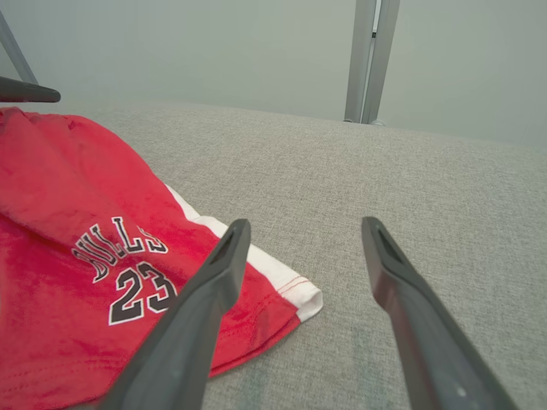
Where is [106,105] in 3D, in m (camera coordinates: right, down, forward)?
(-0.230, -0.138, 0.401)

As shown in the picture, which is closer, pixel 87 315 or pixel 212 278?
pixel 212 278

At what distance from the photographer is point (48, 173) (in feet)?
0.62

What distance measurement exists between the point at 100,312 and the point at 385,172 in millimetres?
230

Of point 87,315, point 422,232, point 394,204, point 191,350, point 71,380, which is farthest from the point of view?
point 394,204

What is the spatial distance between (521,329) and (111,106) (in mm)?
482

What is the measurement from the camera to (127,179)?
21.7 centimetres

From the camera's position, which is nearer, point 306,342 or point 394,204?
point 306,342

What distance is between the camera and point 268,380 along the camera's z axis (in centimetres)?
13.2

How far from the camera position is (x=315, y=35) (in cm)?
55.3

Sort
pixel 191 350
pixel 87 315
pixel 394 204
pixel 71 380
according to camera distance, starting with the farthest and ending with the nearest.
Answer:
pixel 394 204
pixel 87 315
pixel 71 380
pixel 191 350

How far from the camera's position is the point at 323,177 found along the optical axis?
242mm

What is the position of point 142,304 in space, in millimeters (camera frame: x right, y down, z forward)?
(-72, 55, 160)

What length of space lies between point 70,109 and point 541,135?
81.9cm

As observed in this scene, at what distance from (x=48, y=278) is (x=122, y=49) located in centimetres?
75.1

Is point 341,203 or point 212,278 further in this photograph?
point 341,203

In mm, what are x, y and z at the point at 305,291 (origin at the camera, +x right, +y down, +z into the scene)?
(17, 47, 151)

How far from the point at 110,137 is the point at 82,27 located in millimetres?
699

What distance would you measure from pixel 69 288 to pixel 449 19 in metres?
0.64

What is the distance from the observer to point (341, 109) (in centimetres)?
63.0

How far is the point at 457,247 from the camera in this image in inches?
7.08

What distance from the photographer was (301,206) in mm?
215

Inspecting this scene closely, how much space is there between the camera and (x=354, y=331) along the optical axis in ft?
0.47
